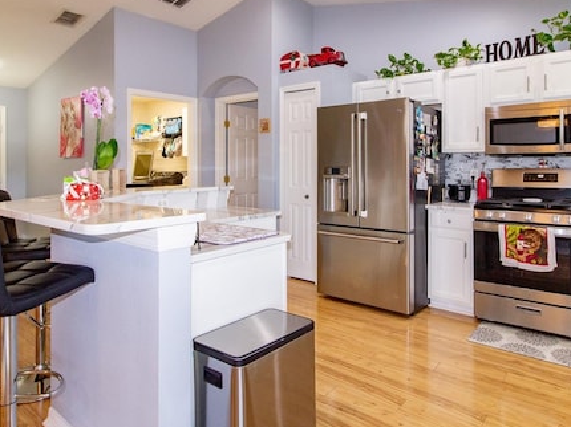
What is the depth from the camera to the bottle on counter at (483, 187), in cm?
364.4
